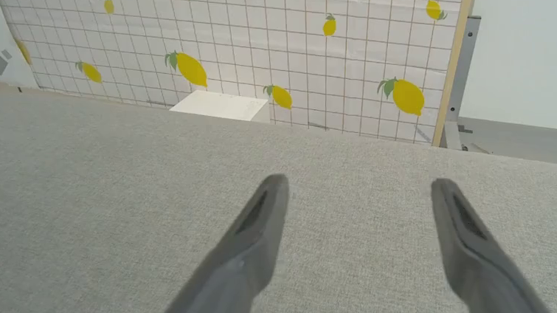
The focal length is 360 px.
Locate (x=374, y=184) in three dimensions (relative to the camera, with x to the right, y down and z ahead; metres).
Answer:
(0.093, 0.028, 0.342)

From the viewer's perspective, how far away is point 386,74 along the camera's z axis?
2.815 ft

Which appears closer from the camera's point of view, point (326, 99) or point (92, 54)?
point (326, 99)

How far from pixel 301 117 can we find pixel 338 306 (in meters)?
0.81

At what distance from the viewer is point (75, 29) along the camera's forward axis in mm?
1128

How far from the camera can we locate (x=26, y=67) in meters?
1.28

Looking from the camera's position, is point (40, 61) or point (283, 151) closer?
point (283, 151)

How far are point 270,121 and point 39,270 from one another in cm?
79.6

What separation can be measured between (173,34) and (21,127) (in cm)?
60.5

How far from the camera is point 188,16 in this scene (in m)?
0.97

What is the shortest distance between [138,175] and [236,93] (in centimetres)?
70.4

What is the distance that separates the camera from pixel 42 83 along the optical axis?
1.31 metres

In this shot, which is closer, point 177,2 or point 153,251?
point 153,251

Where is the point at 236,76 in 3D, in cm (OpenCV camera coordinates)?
(-11.1, -21.8, 102.4)

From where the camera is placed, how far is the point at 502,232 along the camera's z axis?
10.77 inches

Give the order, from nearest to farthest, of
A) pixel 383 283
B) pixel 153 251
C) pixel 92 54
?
pixel 383 283 → pixel 153 251 → pixel 92 54

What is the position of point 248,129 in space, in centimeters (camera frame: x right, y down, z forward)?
(-3.4, -3.3, 45.8)

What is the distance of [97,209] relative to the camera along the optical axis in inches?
13.39

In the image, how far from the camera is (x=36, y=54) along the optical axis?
4.063 ft

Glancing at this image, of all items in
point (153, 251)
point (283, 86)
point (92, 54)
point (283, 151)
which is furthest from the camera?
point (92, 54)

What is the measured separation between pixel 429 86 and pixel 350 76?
0.654 ft

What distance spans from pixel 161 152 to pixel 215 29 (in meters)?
0.64

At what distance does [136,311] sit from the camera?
9.90 inches
